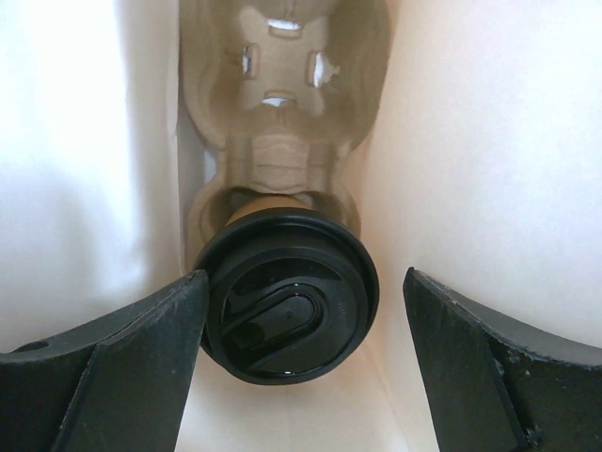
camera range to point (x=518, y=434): 7.2 cm.
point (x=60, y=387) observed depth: 6.1 cm.
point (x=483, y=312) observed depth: 10.1 cm.
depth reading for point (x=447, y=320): 10.7 cm.
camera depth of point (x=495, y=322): 9.3 cm.
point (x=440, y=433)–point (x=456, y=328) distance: 3.7 cm.
